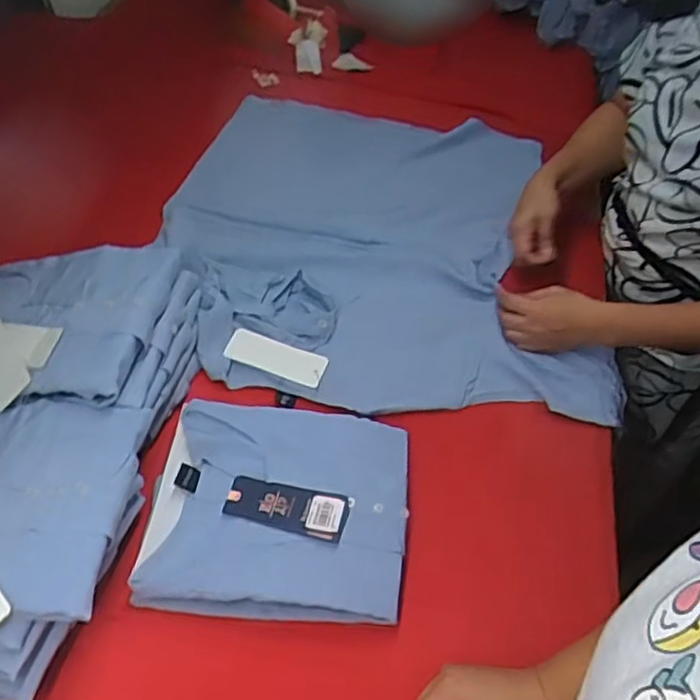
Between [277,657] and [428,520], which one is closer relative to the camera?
[277,657]

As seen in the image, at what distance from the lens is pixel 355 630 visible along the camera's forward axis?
0.638 m

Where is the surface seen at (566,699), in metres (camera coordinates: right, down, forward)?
(0.171, 0.276, 0.533)

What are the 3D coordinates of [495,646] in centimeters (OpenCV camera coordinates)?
(16.1, 32.9, 75.1)

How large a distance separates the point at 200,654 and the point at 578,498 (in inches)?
17.53

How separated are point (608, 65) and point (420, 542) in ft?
3.479

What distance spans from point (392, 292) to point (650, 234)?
0.333m

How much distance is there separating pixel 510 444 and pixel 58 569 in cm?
47.7

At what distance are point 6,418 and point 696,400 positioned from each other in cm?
88.7

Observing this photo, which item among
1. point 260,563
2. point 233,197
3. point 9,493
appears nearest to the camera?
point 9,493

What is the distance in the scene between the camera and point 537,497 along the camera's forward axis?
0.775 metres

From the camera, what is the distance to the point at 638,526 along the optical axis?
4.209ft

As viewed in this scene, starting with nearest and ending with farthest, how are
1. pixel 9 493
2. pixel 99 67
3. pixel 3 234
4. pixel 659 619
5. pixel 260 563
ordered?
1. pixel 659 619
2. pixel 9 493
3. pixel 260 563
4. pixel 99 67
5. pixel 3 234

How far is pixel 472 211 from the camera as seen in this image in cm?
103.3

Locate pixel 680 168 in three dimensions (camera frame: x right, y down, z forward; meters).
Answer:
(0.387, -0.212, 0.791)

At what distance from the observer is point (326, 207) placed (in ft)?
3.196

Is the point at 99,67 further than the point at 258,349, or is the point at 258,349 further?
the point at 99,67

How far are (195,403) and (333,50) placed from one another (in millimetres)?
795

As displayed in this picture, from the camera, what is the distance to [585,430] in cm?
78.3

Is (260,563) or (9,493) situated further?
(260,563)

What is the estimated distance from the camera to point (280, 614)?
2.102ft

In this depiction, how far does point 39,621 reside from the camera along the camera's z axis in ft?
1.729

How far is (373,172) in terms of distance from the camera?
103.0 cm
